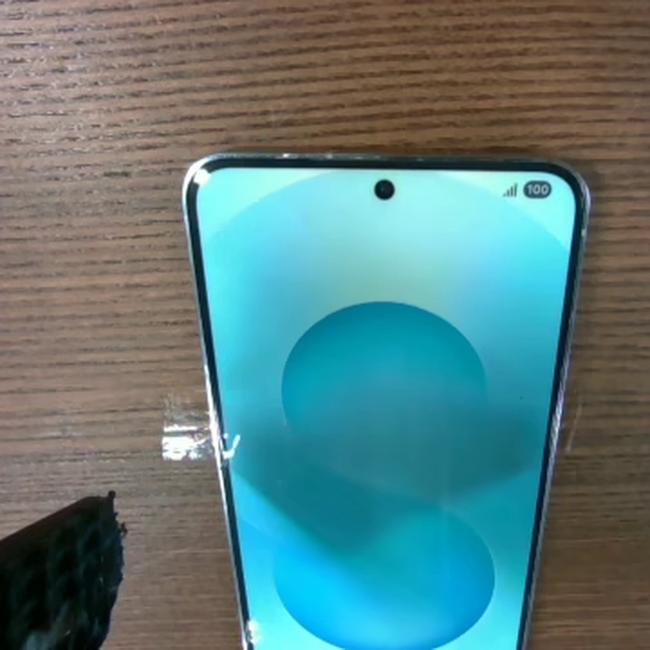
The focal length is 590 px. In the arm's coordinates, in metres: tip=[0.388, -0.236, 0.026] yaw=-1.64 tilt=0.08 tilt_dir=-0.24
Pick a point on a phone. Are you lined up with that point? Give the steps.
Phone: at (389, 264)
Spot straight below the gripper: (397, 437)
Offset right in the image ≈ -0.002 m
Offset up in the image ≈ 0.038 m
Image right, in the arm's axes = (cos(yaw), sin(yaw)) = (cos(-1.64), sin(-1.64)) = (-0.069, -0.998)
Image up, in the arm's axes = (-sin(yaw), cos(yaw)) = (0.998, -0.069)
Move = offset right × image right + offset up × image up = -0.002 × (-0.069, -0.998) + 0.038 × (0.998, -0.069) = (0.038, -0.001) m
Target = tip + move = (0.388, -0.236) + (0.038, -0.001) = (0.426, -0.237) m
Distance to move = √(0.038² + (-0.001)²) = 0.038 m
Lined up (within 0.02 m)? 0.038 ≥ 0.02, so no
